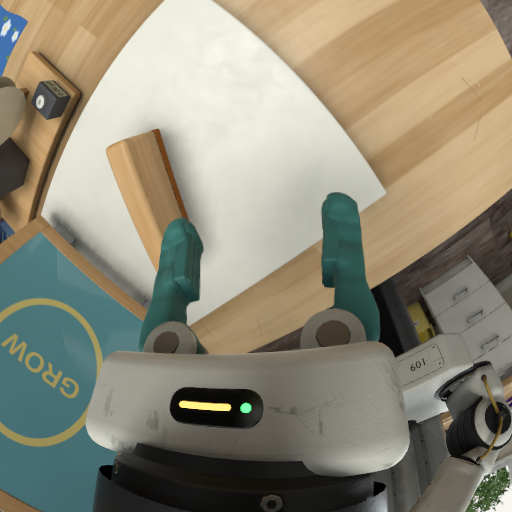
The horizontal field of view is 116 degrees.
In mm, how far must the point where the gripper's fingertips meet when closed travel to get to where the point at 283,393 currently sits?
90

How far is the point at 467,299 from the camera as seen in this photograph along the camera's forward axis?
3.638 ft

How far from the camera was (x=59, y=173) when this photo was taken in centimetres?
28.2

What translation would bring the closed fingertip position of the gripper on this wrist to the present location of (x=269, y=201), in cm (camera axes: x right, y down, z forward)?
(1.4, -4.7, 16.6)

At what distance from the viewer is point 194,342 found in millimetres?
73

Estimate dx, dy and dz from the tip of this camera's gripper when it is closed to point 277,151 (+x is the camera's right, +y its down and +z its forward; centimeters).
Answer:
(2.2, -9.6, 13.2)

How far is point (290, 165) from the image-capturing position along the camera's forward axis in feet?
0.857

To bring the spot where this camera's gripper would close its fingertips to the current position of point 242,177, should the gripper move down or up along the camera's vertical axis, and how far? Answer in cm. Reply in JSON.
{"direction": "up", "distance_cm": 7.2}

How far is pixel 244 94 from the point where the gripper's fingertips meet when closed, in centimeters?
18.0

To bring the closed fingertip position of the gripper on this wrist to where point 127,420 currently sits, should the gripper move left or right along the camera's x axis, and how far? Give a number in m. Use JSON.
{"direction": "left", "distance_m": 0.029}

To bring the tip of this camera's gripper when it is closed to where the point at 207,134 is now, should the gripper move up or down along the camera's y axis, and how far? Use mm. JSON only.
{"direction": "up", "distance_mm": 116}

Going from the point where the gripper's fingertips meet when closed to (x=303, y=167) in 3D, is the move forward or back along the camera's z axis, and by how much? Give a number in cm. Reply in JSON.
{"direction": "forward", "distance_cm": 13.9}

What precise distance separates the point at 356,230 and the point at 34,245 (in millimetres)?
391

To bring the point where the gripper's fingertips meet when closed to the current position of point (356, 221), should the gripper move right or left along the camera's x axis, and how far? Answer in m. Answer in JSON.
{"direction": "right", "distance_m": 0.039}

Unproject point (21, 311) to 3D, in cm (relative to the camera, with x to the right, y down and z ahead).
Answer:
(-28.2, 6.7, 20.6)

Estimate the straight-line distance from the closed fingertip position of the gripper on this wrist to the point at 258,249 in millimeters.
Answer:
204

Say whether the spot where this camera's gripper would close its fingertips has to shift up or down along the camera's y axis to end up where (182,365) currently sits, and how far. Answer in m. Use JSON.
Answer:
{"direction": "down", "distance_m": 0.040}

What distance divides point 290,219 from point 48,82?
0.371 metres

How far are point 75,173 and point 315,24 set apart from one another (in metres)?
0.357

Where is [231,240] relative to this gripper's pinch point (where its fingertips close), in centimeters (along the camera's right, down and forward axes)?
(-3.3, -0.4, 20.0)
